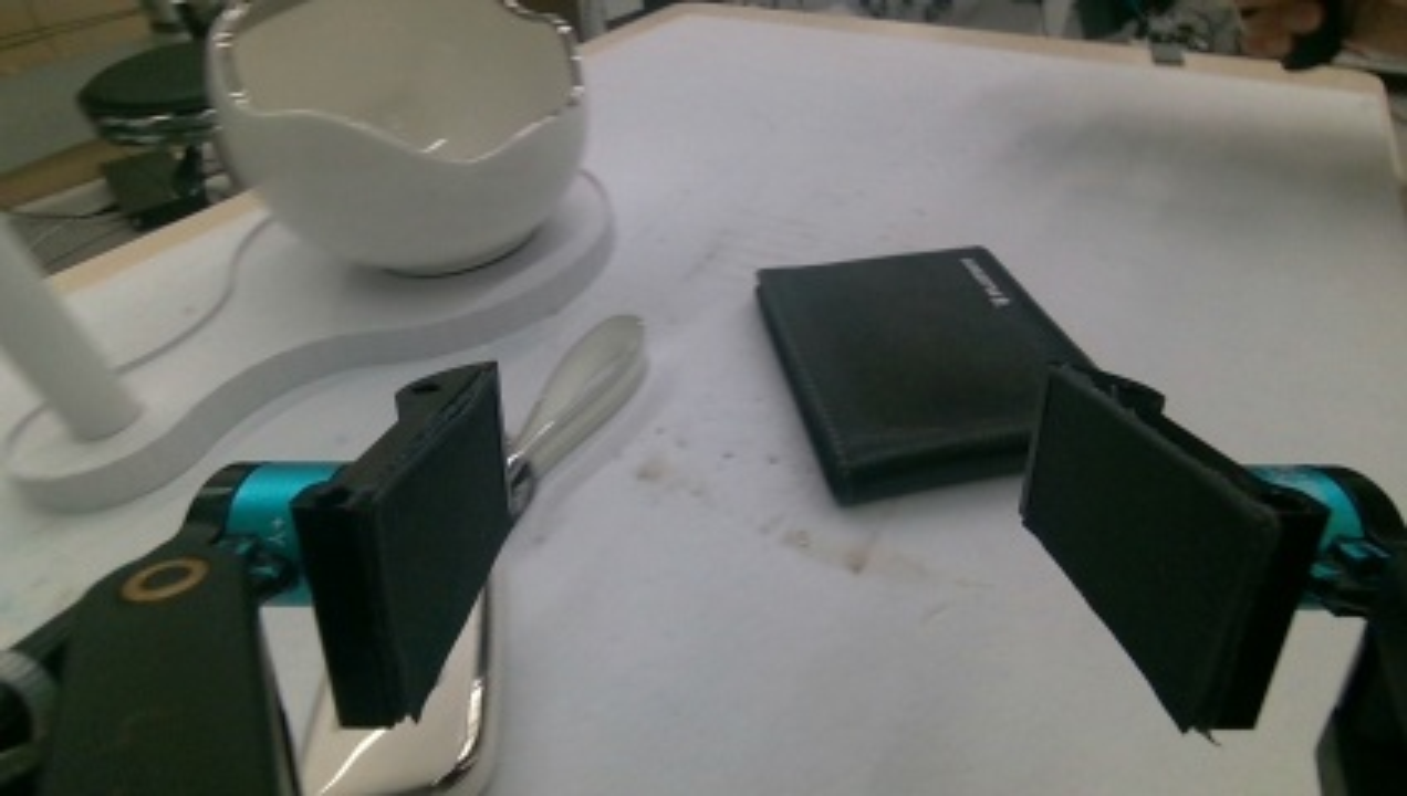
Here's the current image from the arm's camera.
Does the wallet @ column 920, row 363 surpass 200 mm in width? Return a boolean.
false
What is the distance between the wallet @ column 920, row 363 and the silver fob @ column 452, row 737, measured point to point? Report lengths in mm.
172 mm
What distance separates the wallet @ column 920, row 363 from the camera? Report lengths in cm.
23.6 cm
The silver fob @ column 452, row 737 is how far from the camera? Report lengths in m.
0.152 m
